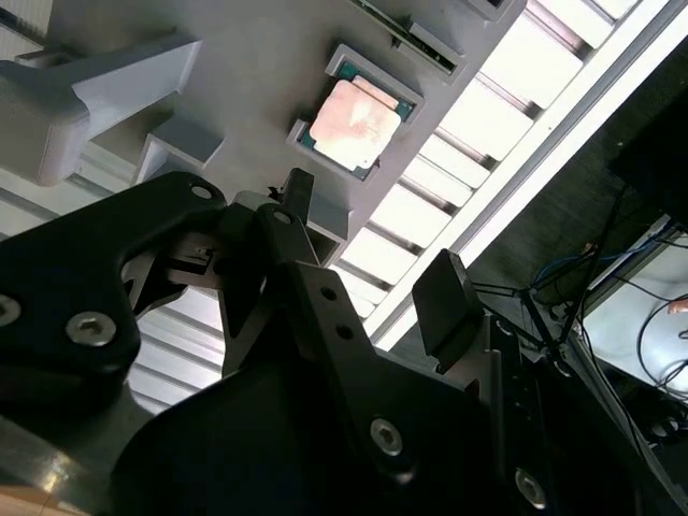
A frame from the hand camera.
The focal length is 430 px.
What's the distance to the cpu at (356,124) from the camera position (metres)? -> around 0.245 metres
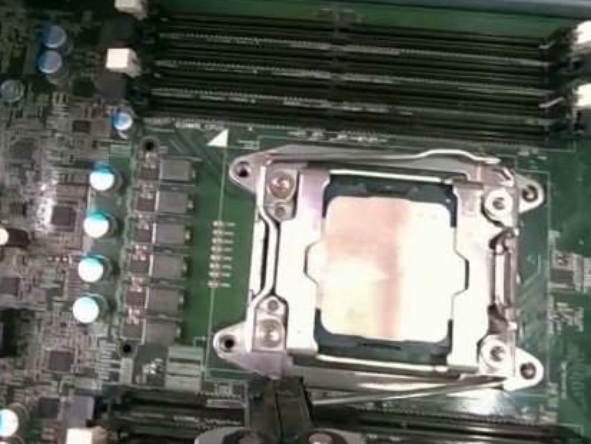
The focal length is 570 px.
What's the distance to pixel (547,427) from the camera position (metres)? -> around 0.187 metres
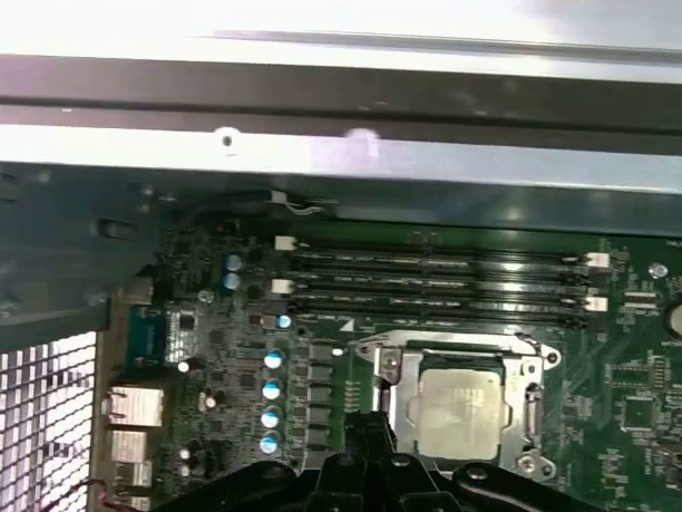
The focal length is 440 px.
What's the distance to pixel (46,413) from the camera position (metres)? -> around 0.155 metres
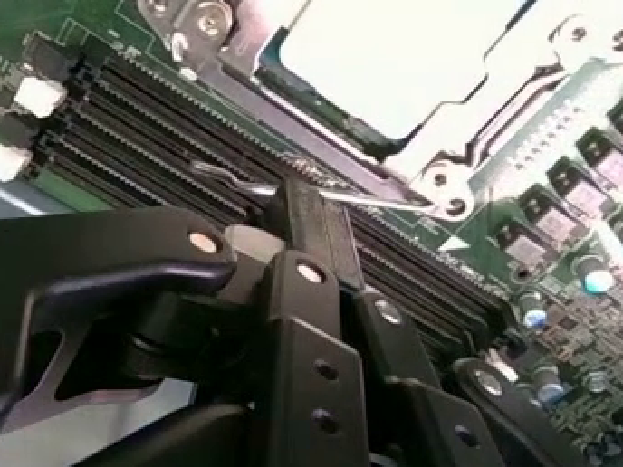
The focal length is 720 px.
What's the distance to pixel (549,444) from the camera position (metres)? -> around 0.109 metres
